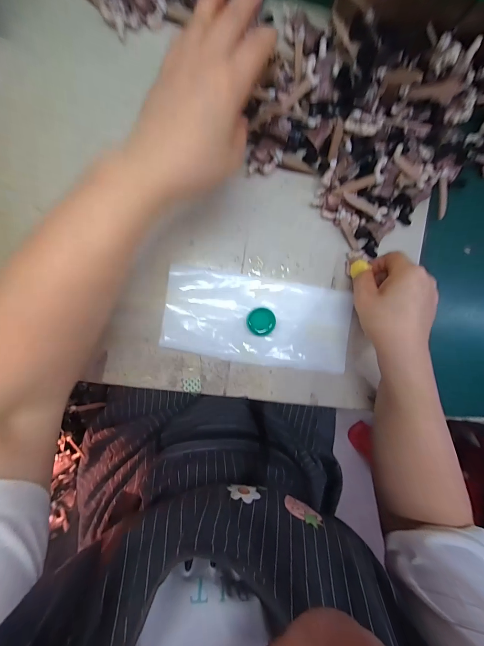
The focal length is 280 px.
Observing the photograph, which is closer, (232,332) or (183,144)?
(183,144)

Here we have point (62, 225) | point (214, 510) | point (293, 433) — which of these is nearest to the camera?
point (62, 225)

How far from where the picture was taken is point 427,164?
0.31 meters

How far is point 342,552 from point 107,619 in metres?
0.19

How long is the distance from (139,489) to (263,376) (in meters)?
0.22

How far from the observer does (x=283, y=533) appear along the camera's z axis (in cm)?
24.6

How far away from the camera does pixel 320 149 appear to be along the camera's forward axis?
0.30 m

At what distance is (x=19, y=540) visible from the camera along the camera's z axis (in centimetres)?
16.3

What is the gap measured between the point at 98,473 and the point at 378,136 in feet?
1.86

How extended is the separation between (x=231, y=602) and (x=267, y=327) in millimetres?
226

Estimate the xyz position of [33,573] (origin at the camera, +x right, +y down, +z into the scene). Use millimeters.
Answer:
(-126, 151, 169)

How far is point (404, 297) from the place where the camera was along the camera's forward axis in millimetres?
253

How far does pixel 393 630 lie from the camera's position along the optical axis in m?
0.20

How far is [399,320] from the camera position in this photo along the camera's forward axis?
0.836 ft

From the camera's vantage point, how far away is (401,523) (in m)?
0.30

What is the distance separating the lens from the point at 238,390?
0.32 m

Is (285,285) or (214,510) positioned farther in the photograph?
(285,285)

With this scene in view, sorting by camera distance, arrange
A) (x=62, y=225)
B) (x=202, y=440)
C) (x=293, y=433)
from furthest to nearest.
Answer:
(x=293, y=433)
(x=202, y=440)
(x=62, y=225)

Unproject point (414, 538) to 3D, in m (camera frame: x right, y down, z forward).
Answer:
(0.162, 0.203, 0.261)

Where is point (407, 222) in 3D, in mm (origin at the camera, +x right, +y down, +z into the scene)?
(192, -117, 317)

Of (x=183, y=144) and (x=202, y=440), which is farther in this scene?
(x=202, y=440)

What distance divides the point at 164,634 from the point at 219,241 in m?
0.32

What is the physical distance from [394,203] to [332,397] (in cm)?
23.4
